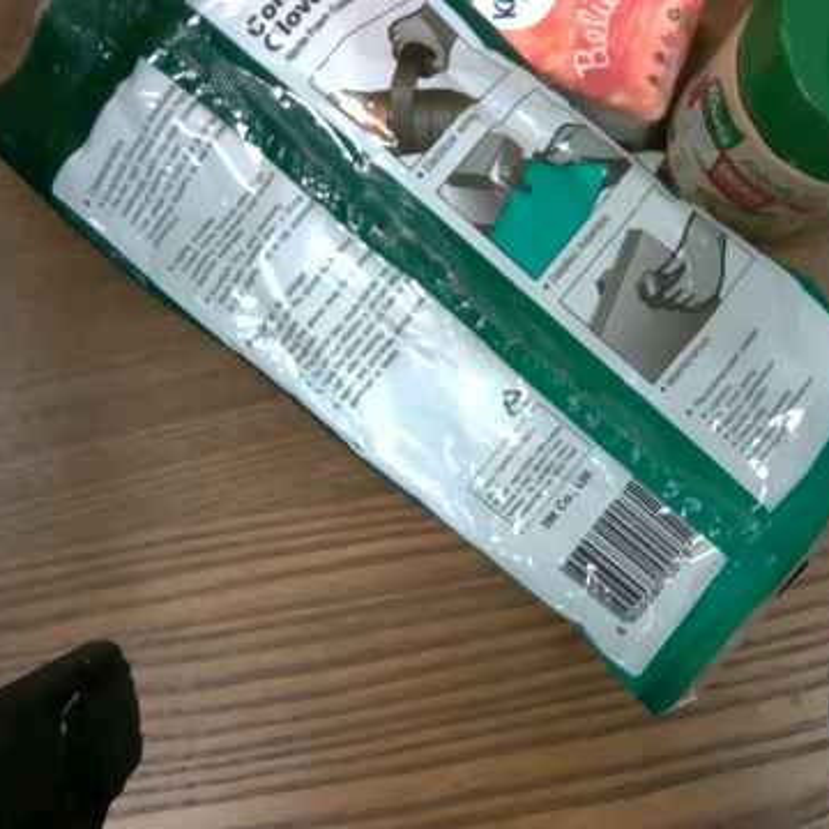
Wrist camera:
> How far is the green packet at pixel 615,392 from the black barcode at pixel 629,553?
5.0 centimeters
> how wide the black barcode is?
3.6 centimeters
